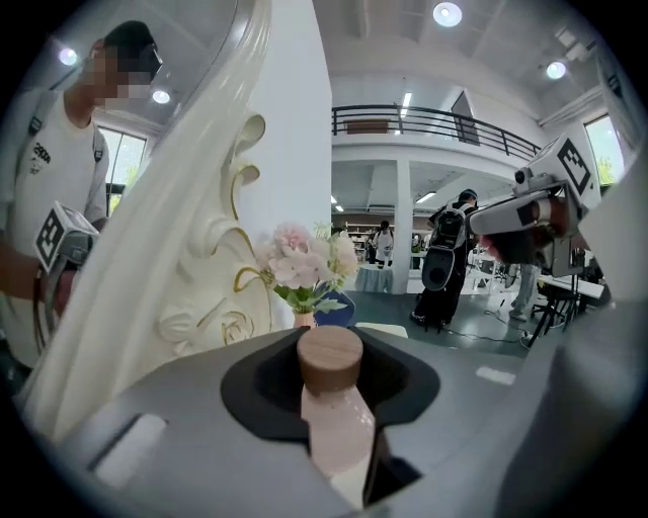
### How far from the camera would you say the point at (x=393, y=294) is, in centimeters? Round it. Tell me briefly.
The distance from the camera to the point at (x=393, y=294) is 258 centimeters.

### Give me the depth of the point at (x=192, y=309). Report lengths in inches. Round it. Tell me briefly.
Looking through the camera, the point at (x=192, y=309) is about 3 inches away.

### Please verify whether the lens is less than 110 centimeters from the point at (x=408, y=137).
No.

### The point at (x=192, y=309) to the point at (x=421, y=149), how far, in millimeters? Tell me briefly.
Taking depth into account, the point at (x=192, y=309) and the point at (x=421, y=149) are 3321 millimeters apart.

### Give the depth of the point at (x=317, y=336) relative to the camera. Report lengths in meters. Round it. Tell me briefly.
In camera coordinates, the point at (x=317, y=336) has a depth of 0.09 meters.

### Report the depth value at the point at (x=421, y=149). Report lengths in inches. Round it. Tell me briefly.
From where the picture was taken, the point at (x=421, y=149) is about 82 inches away.

